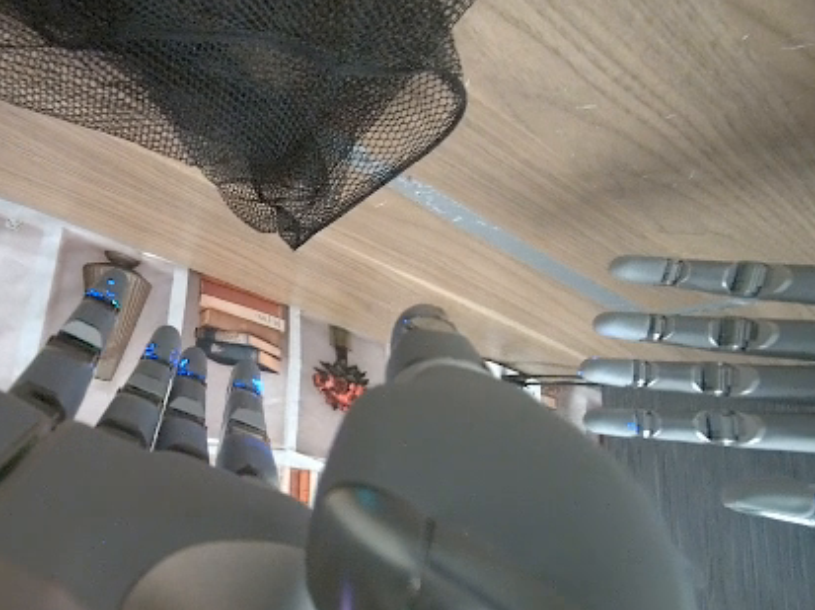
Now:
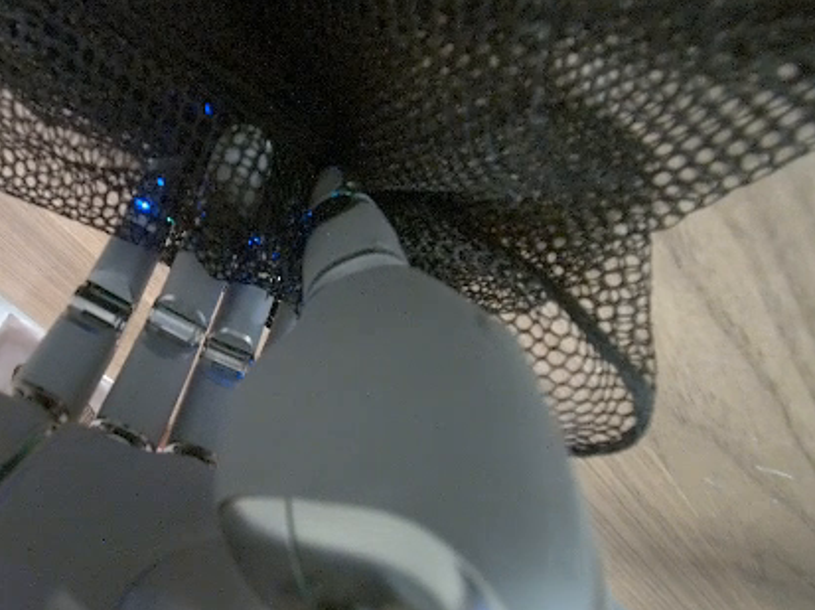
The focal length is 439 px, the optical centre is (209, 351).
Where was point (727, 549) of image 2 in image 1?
[594, 178]
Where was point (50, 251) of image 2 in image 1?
[89, 156]
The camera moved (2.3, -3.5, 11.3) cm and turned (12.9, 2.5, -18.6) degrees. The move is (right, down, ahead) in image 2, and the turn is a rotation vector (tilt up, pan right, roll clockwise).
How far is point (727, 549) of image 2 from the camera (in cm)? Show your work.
In image 1: (594, 178)
Lens distortion: small, but non-square pixels can throw off triangulation
Estimated depth ~ 19.1 cm
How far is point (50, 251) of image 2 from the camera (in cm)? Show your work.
In image 1: (89, 156)
Lens distortion: small, but non-square pixels can throw off triangulation
Estimated depth ~ 27.2 cm
